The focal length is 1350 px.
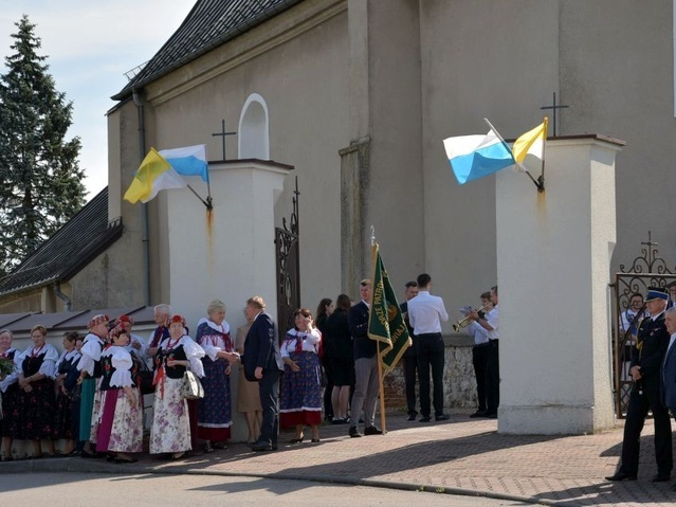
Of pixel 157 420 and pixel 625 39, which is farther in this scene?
pixel 625 39

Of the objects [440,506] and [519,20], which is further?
[519,20]

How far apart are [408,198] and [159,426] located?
857 centimetres

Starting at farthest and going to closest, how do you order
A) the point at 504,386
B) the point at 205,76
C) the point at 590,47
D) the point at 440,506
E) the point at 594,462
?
the point at 205,76 → the point at 590,47 → the point at 504,386 → the point at 594,462 → the point at 440,506

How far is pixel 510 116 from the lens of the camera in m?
20.7

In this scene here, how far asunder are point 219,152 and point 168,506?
19.9 meters

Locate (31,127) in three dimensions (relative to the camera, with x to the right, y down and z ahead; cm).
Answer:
(-1068, -438, 4701)

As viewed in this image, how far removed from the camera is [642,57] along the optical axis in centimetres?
2036

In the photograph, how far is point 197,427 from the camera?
50.7 ft

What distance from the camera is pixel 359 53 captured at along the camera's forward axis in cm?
2219

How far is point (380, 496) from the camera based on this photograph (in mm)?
11560

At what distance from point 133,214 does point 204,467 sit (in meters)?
20.2

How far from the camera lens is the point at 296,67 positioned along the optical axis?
26272 millimetres

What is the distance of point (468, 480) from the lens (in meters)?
12.2

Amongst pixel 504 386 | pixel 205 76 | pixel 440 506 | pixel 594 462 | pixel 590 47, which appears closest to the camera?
pixel 440 506

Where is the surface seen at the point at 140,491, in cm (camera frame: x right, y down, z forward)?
(-184, 221, 1253)

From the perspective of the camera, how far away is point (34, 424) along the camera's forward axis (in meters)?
16.4

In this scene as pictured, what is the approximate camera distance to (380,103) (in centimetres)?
2198

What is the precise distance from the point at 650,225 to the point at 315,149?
7614 mm

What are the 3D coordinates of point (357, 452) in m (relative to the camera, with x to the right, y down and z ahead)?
(0.20, 2.11, 14.33)

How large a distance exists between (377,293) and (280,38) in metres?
12.1

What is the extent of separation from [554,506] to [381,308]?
211 inches

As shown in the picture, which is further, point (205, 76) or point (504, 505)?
point (205, 76)
